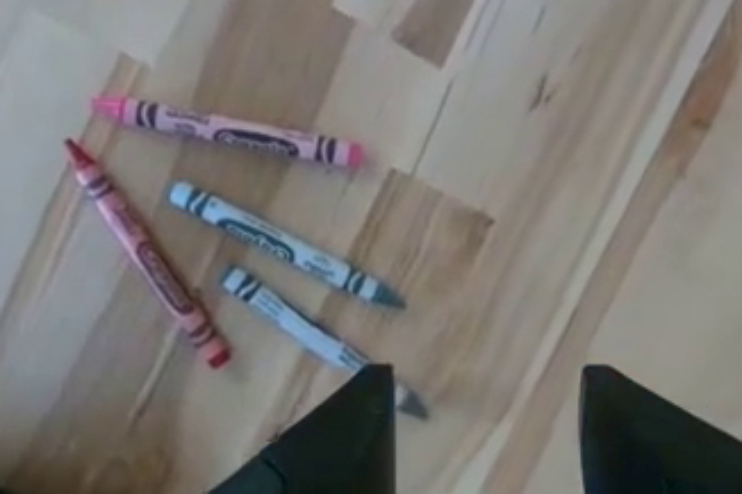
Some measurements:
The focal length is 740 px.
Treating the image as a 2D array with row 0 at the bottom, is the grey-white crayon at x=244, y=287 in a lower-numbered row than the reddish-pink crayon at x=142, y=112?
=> yes
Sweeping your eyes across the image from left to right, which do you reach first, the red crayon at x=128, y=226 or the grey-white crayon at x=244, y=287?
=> the red crayon
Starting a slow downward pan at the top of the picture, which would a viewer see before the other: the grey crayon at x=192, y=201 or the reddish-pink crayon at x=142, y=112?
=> the reddish-pink crayon
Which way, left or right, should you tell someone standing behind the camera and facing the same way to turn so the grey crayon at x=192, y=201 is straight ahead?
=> left
